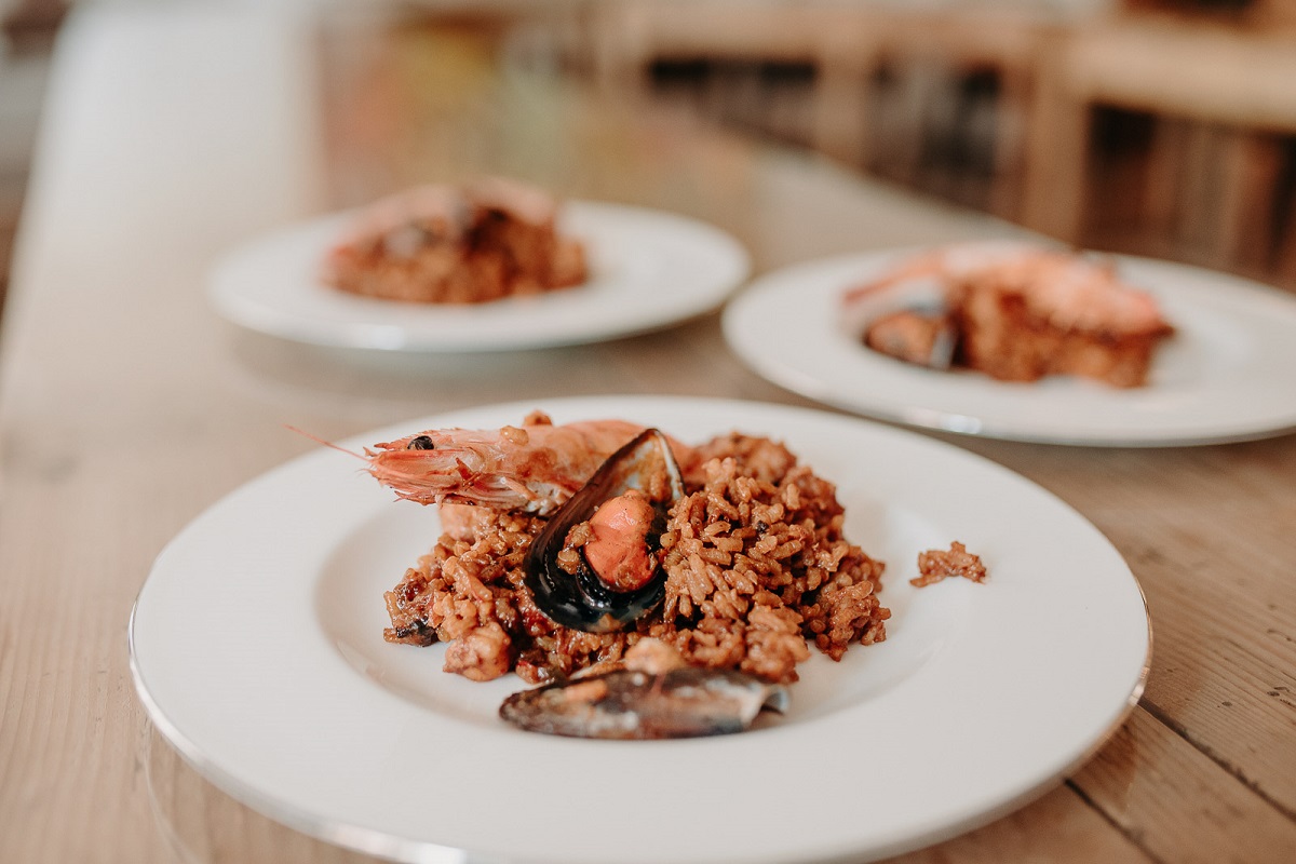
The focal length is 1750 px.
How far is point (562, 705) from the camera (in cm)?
44.5
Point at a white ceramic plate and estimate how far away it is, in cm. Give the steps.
Position in the image: (594, 310)
Edges: (213, 302), (745, 274)
Apparent size = √((745 - 213)² + (302 - 274)²) = 533 px
True size ≈ 23.8 cm
Depth = focal length × true size / apparent size = 1750 × 23.8 / 533 = 78.1 cm
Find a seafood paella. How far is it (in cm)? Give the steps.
Position in the image: (626, 564)
Edges: (369, 470), (875, 595)
Apparent size = √((875 - 369)² + (595 - 470)²) = 521 px
True size ≈ 14.9 cm
Depth = focal length × true size / apparent size = 1750 × 14.9 / 521 = 50.0 cm
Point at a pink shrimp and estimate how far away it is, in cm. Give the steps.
Position in the image: (501, 462)
Edges: (372, 473), (688, 447)
Apparent size = √((688 - 372)² + (473 - 447)²) = 317 px
True size ≈ 9.3 cm
Depth = focal length × true size / apparent size = 1750 × 9.3 / 317 = 51.3 cm
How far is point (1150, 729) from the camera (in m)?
0.464
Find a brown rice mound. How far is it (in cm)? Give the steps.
Position in the image: (711, 563)
Edges: (391, 617), (881, 563)
Apparent size = √((881 - 391)² + (617 - 563)²) = 493 px
True size ≈ 14.0 cm
Depth = focal length × true size / apparent size = 1750 × 14.0 / 493 = 49.7 cm
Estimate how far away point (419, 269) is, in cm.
78.8
